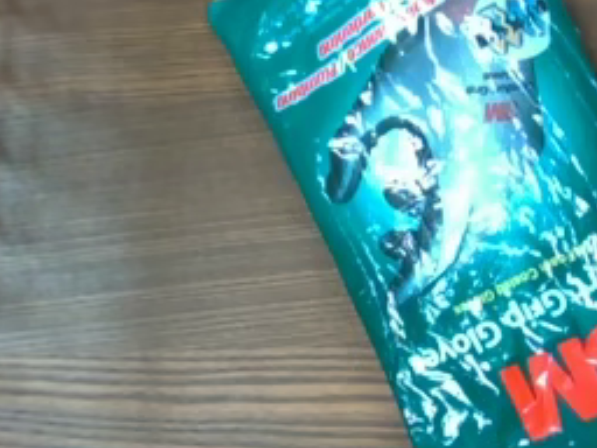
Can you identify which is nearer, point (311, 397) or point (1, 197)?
point (311, 397)

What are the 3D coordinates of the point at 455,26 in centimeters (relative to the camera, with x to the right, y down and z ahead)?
(6.2, -7.7, 30.6)

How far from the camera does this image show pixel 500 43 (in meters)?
0.299

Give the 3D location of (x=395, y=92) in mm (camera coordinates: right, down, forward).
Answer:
(39, -53, 313)

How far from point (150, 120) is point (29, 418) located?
0.149 m

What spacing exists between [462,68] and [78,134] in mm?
180

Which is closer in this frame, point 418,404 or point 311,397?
point 418,404

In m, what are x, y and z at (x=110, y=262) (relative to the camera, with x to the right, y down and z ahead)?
(-0.087, 0.018, 0.346)

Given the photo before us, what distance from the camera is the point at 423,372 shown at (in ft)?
0.986

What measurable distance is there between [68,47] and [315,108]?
0.133 m

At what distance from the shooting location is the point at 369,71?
31.9cm

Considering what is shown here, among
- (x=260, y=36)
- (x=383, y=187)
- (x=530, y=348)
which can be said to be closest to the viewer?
(x=530, y=348)

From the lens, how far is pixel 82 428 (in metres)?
0.331

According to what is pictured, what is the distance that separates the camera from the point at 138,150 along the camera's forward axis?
14.04 inches

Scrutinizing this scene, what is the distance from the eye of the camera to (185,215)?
1.140 feet

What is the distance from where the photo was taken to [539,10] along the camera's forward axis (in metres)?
0.296

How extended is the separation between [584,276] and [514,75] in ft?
0.264

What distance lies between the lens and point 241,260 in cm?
34.0

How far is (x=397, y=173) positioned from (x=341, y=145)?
0.090 feet

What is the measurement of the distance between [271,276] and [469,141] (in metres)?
0.103

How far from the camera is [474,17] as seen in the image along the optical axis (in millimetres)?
304

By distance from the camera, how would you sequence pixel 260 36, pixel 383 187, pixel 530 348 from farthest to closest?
pixel 260 36 → pixel 383 187 → pixel 530 348
